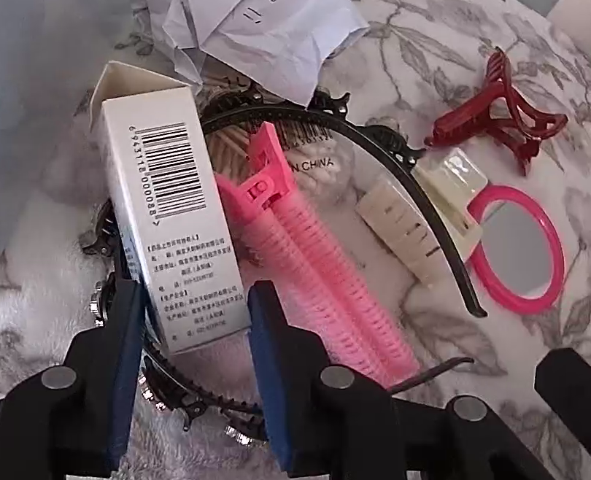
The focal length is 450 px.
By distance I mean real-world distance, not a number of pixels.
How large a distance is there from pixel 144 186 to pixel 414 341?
0.129 m

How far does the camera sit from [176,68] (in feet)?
0.534

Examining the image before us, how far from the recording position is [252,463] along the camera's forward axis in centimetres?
14.4

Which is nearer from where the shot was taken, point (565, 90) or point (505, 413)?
point (505, 413)

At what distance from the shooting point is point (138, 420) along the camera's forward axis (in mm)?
138

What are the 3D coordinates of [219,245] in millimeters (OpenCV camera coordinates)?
(-19, 1, 114)

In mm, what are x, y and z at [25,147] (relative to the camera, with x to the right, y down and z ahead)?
(-96, -32, 137)

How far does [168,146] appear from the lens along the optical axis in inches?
4.24

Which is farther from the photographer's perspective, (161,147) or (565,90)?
(565,90)

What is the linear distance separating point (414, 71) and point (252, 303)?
0.658 ft

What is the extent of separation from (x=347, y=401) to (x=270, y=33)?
12.9 cm

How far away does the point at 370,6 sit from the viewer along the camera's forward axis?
27.4 centimetres

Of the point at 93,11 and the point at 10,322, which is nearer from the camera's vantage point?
the point at 10,322

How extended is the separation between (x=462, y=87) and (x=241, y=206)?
195mm

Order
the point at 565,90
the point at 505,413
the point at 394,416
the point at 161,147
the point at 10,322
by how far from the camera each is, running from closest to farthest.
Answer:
the point at 394,416 < the point at 161,147 < the point at 10,322 < the point at 505,413 < the point at 565,90

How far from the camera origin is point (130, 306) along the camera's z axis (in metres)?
0.102

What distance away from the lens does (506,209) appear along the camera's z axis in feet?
0.750

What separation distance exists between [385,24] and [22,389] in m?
0.284

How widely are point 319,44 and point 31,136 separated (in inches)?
4.33

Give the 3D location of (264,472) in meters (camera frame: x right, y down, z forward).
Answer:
(-0.007, 0.082, 0.143)

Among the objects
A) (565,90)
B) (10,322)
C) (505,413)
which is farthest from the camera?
(565,90)

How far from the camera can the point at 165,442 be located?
138mm

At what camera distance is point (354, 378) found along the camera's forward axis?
86mm
